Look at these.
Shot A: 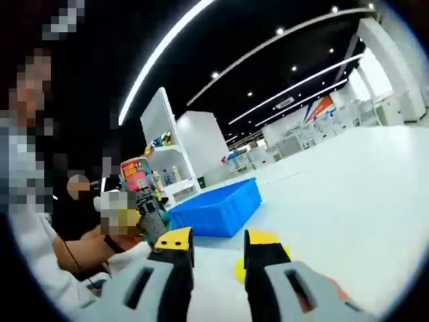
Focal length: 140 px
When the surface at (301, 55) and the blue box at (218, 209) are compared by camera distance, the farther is the surface at (301, 55).
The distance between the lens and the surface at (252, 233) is 0.10 m.
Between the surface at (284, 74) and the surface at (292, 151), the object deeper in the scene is the surface at (284, 74).
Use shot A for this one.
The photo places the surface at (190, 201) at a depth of 0.45 m.
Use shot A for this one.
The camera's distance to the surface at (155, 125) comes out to 1.62 m.
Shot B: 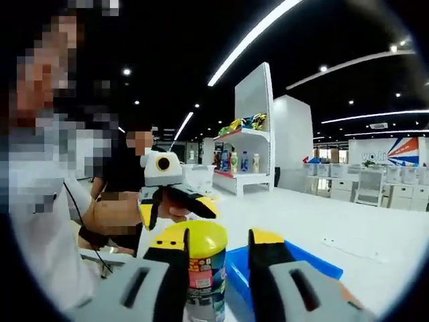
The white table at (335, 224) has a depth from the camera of 0.43 m.
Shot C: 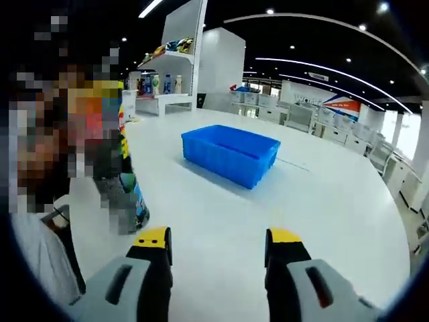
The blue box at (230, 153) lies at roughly 0.30 m from the camera.
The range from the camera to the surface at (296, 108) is 1.92 m.
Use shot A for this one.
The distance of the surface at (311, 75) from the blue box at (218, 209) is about 5.73 m.
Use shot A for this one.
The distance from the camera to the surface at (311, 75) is 3.67 m.
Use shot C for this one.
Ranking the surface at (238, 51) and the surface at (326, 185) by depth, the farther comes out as the surface at (238, 51).
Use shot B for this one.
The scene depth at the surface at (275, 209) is 0.75 m.
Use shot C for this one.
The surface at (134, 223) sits 0.17 m from the camera.
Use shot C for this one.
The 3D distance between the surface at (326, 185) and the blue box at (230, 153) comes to 0.30 m.
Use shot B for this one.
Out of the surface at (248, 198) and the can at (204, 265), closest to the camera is the can at (204, 265).
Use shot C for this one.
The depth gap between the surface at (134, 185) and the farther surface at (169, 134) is 0.45 m.
